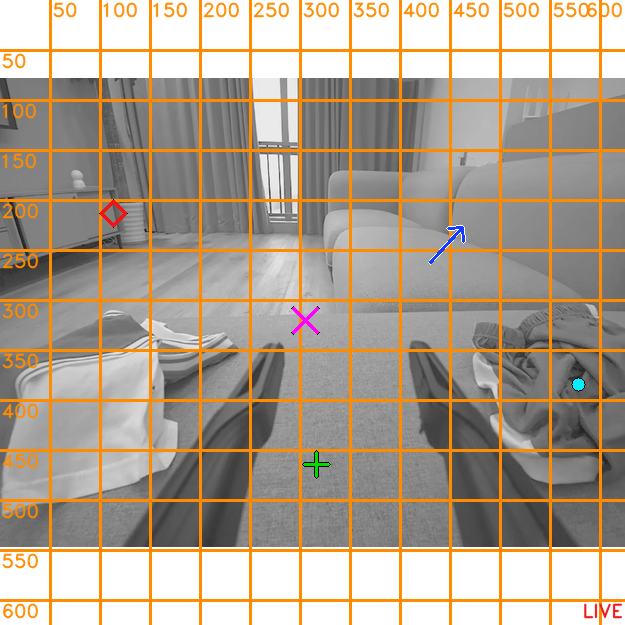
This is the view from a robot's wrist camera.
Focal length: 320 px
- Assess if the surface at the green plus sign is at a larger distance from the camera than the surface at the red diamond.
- No.
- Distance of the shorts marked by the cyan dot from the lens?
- 8.6 in, roughly.
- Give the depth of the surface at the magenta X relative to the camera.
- It's 18.2 in away.
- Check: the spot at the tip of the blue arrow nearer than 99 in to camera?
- Yes.
